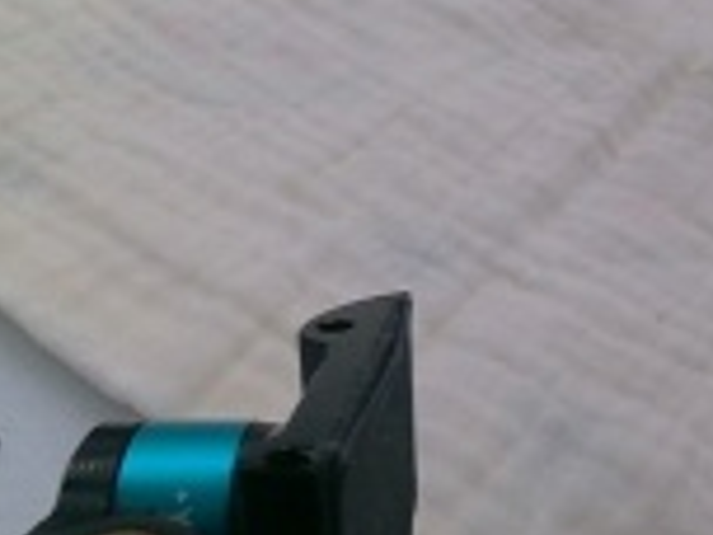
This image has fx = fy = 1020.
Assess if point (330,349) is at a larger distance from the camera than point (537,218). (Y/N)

N

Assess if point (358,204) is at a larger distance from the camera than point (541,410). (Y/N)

Y

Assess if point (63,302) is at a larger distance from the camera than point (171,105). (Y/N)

N

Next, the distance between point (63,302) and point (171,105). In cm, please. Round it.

approx. 5 centimeters

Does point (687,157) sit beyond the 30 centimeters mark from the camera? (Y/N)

N

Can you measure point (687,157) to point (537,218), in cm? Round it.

approx. 4 centimeters

